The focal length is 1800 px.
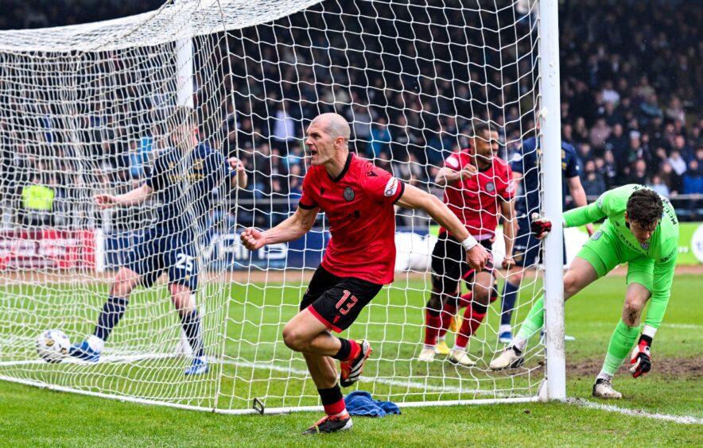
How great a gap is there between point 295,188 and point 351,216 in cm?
2574

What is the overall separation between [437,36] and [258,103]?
18.7 ft

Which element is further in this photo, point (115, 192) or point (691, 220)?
point (691, 220)

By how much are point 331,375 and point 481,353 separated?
700cm

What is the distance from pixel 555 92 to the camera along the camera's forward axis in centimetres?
1278

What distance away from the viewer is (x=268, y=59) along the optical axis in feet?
133

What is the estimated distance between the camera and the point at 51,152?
59.8 feet

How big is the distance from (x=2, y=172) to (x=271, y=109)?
71.8ft

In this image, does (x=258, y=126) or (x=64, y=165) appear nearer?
(x=64, y=165)

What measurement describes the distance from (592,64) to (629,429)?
128 ft

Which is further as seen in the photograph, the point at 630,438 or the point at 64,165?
the point at 64,165

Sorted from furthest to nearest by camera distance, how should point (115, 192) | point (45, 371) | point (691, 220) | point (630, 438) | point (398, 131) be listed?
1. point (691, 220)
2. point (398, 131)
3. point (115, 192)
4. point (45, 371)
5. point (630, 438)

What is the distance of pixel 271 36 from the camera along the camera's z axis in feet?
145

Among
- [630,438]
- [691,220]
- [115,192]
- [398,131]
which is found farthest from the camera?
[691,220]

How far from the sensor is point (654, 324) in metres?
12.7

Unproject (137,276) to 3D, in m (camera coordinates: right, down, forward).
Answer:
(-1.92, 0.47, 16.22)

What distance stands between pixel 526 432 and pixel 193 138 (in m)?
5.25

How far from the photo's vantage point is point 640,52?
164 ft

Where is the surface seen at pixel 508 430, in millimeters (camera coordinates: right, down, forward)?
(941, 1237, 10812)

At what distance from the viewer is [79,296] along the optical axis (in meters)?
18.9

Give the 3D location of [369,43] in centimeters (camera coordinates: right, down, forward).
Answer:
(40, -405, 4044)

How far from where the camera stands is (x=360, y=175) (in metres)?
10.8

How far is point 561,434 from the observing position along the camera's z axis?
1052cm
